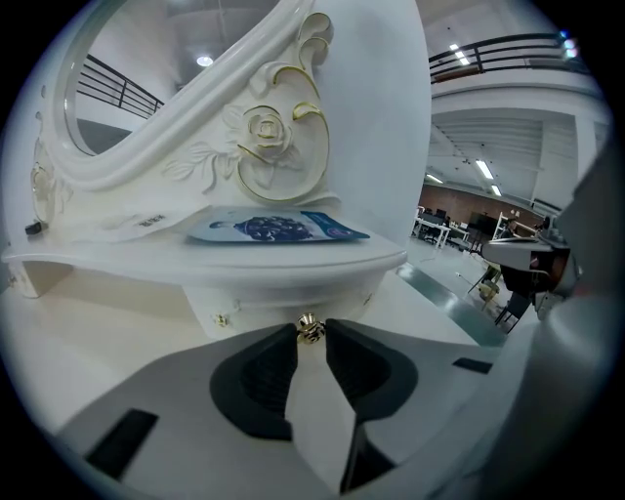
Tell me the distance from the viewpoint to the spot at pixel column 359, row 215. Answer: 293 millimeters.
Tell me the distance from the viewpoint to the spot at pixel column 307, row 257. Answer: 89 millimeters.
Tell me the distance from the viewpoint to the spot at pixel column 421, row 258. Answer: 2937 millimeters.
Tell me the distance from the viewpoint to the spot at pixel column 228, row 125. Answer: 125 millimeters.
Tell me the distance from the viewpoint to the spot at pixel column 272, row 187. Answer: 174 millimeters.
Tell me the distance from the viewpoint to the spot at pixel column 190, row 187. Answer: 142 millimeters.
